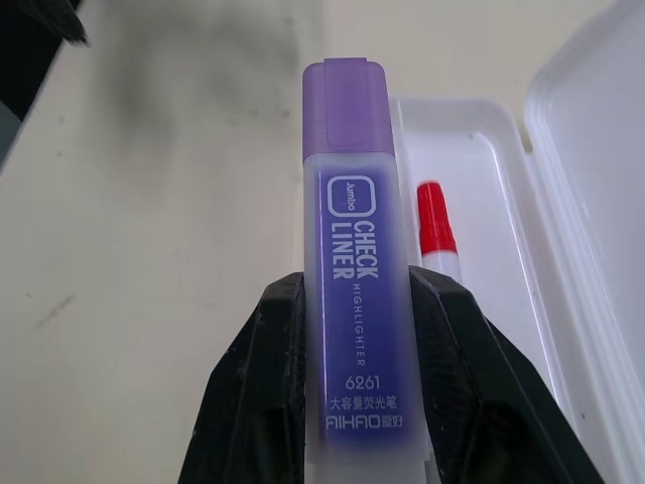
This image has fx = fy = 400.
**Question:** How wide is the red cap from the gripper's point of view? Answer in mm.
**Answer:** 12mm

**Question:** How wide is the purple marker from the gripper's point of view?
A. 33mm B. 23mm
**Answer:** B. 23mm

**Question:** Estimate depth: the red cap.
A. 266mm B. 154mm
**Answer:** B. 154mm

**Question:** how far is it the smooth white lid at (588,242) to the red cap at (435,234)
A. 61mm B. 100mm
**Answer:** A. 61mm

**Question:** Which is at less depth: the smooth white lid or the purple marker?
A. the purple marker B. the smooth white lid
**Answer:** A. the purple marker

